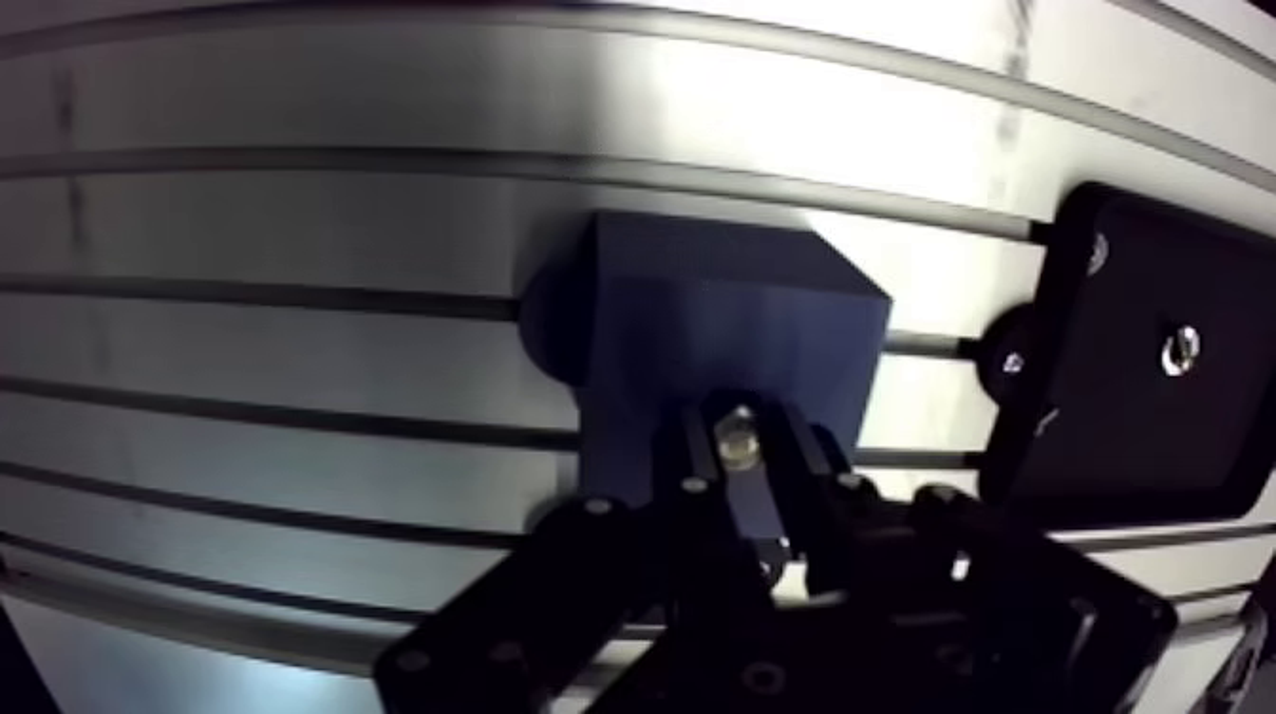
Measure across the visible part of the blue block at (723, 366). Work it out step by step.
Actual size ≈ 7.5 cm
Edges: (589, 354), (871, 380)
Size in pixels = √((871 − 589)² + (380 − 354)²) = 283 px
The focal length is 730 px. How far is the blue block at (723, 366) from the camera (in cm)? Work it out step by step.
Depth = focal length × actual size / size in pixels = 730 × 7.5 / 283 = 19.3 cm
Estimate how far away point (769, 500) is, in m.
0.19
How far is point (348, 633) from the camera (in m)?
0.31
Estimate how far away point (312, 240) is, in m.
0.23
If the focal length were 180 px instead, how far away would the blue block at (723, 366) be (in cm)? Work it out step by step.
Depth = focal length × actual size / size in pixels = 180 × 7.5 / 283 = 4.8 cm
